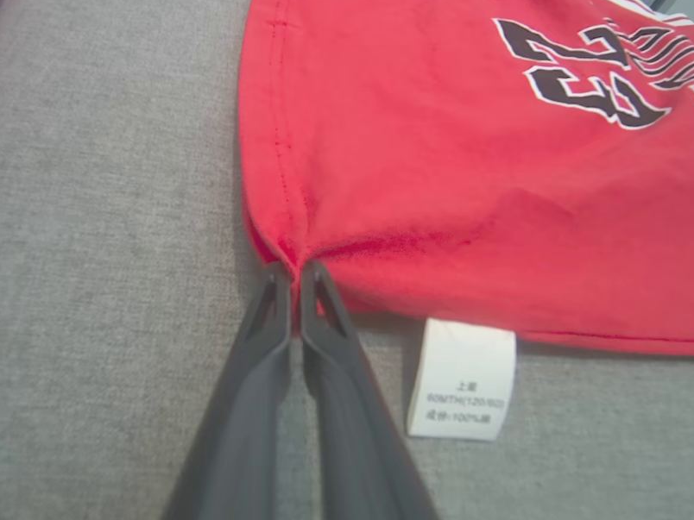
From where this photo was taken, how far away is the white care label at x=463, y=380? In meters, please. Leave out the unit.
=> 0.114
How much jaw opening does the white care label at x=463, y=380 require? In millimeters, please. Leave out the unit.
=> 28
